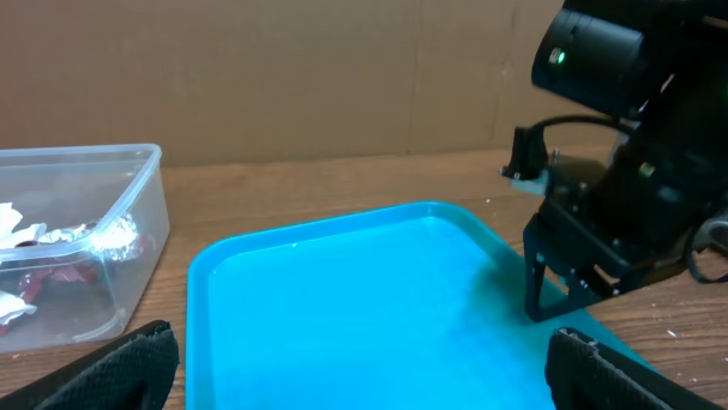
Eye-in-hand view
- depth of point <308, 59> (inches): 22
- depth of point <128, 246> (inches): 13
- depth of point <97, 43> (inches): 19
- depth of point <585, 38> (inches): 8
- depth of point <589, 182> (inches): 10
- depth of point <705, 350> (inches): 12
